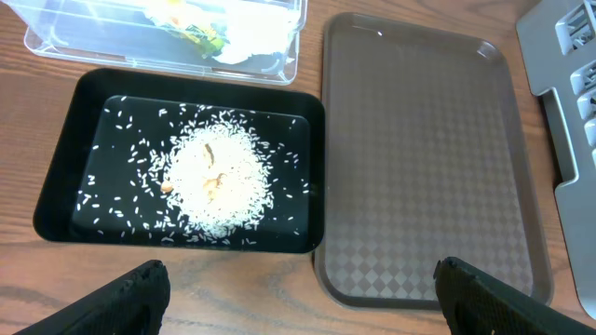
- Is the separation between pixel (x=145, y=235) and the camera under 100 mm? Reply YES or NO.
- NO
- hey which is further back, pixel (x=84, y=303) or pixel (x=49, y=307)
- pixel (x=49, y=307)
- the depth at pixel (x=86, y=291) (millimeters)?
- about 296 mm
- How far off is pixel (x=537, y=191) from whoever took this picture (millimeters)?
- about 427 mm
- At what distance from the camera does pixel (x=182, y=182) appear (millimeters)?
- about 340 mm
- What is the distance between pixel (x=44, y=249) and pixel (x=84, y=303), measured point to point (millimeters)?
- about 318 mm
